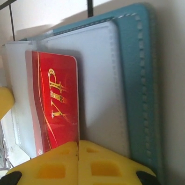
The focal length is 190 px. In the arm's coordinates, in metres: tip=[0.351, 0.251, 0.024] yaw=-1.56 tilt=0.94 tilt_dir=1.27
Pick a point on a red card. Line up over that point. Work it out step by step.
Red card: at (57, 104)
Where the gripper would land: (94, 144)
Offset right in the picture: about -0.013 m
Offset up in the picture: about 0.022 m
Picture right, in the arm's axes = (cos(yaw), sin(yaw)) = (cos(-1.56), sin(-1.56)) = (0.011, -1.000)
Picture up, in the arm's axes = (-sin(yaw), cos(yaw)) = (1.000, 0.011)
Move = offset right * picture right + offset up * picture up = -0.013 * (0.011, -1.000) + 0.022 * (1.000, 0.011) = (0.022, 0.013) m
New position = tip + move = (0.351, 0.251) + (0.022, 0.013) = (0.373, 0.264) m
Distance to move = sqrt(0.022^2 + 0.013^2) = 0.026 m
Lined up to begin with (within 0.02 m)? 0.026 >= 0.02, so no
